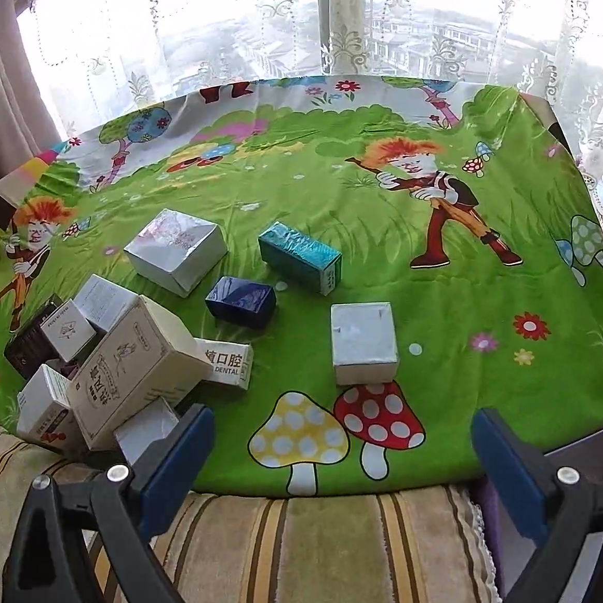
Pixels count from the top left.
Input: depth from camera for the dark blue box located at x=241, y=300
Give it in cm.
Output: 23 cm.
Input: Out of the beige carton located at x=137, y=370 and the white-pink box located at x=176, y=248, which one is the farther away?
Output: The white-pink box.
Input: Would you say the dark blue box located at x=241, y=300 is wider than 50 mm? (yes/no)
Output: No.
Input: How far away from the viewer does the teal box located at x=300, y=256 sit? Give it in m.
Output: 0.24 m.
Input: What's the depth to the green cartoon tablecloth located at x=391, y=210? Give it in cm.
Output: 32 cm.
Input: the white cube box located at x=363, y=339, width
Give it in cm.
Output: 4 cm.
